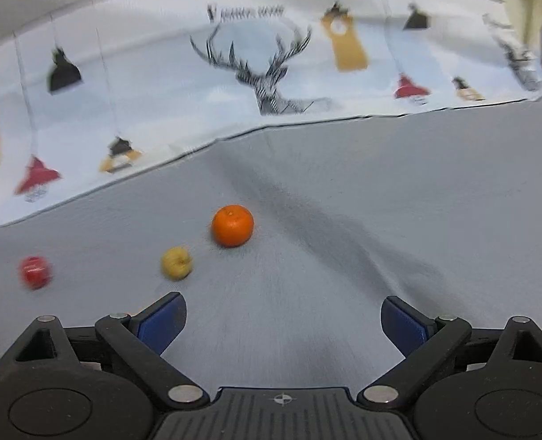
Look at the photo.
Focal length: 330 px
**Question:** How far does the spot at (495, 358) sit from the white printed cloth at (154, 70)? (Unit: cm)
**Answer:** 48.6 centimeters

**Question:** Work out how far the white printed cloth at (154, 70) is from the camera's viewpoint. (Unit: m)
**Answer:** 0.418 meters

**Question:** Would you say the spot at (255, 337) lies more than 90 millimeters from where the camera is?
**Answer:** yes

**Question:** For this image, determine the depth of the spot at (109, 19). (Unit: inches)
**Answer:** 14.5 inches

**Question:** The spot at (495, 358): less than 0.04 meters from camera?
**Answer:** no

